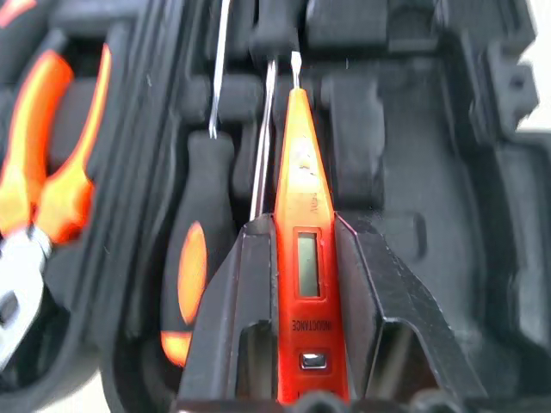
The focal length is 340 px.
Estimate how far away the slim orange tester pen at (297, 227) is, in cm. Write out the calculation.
Physical size ≈ 1.5 cm
Opposite edges: (277, 228), (333, 226)
Size in the image = √((333 − 277)² + (228 − 226)²) = 56 px
Distance = focal length × physical size ÷ size in the image = 340 × 1.5 ÷ 56 = 9.1 cm
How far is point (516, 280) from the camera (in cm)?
10.0
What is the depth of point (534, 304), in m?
0.10
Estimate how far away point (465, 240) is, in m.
0.12
